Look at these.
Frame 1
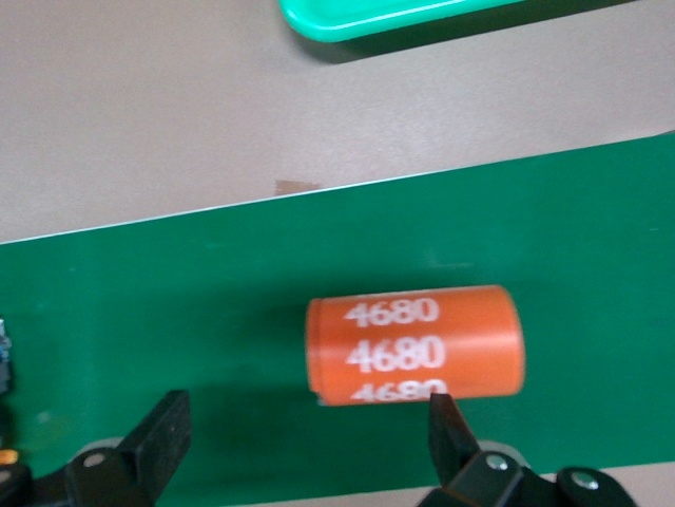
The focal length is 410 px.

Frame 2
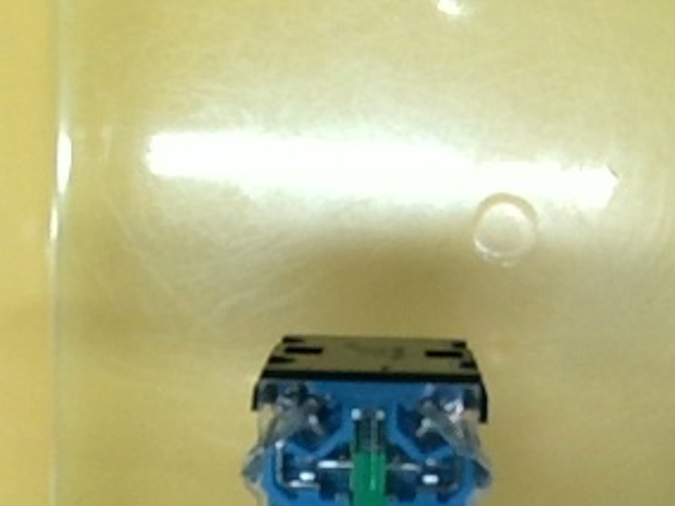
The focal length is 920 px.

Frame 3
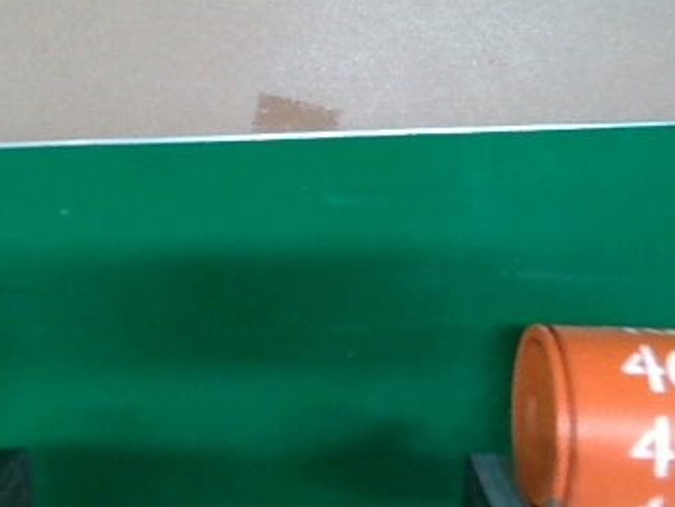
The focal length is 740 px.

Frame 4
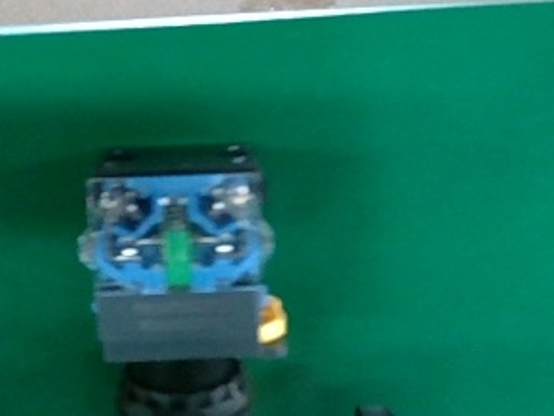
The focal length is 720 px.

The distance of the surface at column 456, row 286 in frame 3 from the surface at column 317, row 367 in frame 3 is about 1.6 inches.
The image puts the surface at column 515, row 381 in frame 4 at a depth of 7.2 inches.
